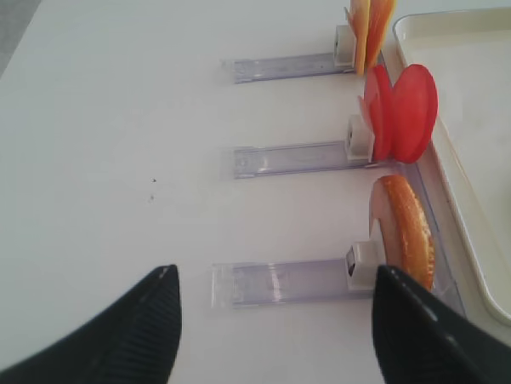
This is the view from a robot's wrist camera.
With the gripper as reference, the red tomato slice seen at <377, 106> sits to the right.
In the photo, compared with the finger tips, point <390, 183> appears higher.
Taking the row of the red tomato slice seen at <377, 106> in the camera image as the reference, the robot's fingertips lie below it.
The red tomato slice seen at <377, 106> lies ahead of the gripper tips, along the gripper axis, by 0.237 meters.
